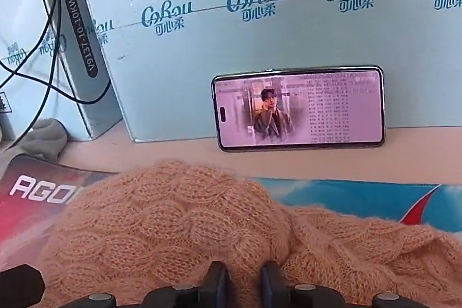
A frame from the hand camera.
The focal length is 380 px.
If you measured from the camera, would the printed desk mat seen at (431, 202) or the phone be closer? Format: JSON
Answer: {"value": "printed desk mat"}
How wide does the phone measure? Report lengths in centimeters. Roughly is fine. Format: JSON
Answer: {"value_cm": 7}
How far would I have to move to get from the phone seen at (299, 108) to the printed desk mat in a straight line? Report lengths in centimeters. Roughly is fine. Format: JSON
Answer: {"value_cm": 15}
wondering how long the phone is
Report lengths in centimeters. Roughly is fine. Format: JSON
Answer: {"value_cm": 16}
